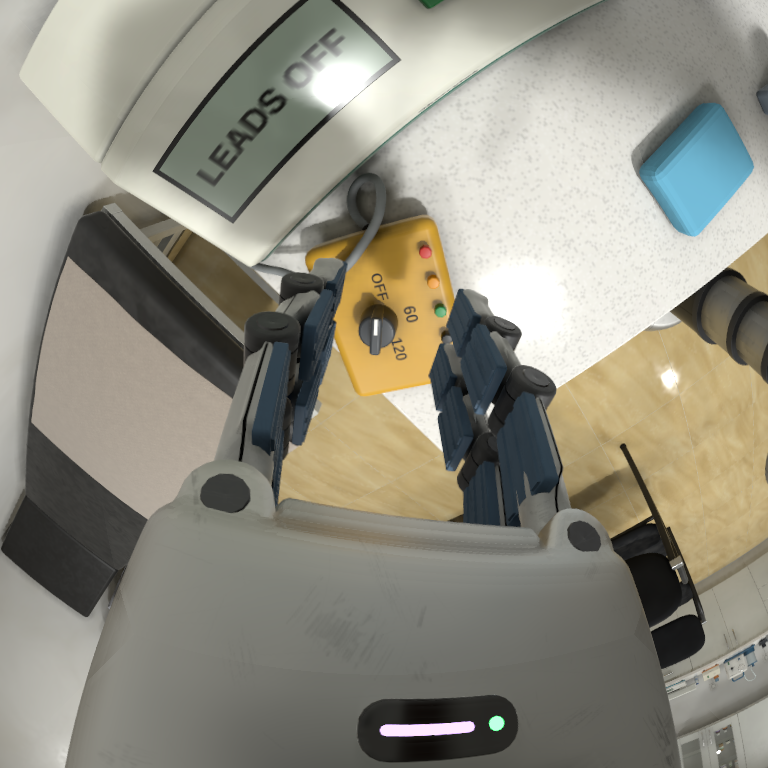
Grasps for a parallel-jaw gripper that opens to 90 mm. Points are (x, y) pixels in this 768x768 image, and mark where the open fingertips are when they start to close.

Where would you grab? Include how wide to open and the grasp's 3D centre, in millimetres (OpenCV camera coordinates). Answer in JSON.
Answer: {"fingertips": [[642, 141], [681, 242]], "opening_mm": 86, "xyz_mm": [209, -142, 193]}

